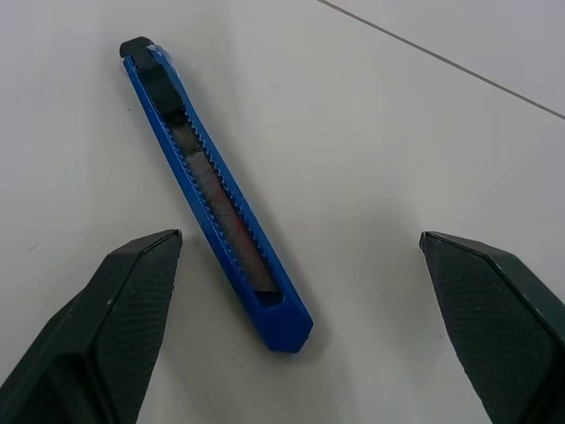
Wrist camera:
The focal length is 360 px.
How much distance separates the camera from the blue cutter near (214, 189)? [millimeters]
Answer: about 105 mm
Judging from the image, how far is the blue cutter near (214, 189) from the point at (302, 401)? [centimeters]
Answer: about 6.2 cm
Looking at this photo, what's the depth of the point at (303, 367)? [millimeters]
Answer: about 91 mm
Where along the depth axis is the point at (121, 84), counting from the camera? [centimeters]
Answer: about 12.8 cm
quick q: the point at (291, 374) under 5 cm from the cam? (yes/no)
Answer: no
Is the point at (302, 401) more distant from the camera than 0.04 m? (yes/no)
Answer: yes
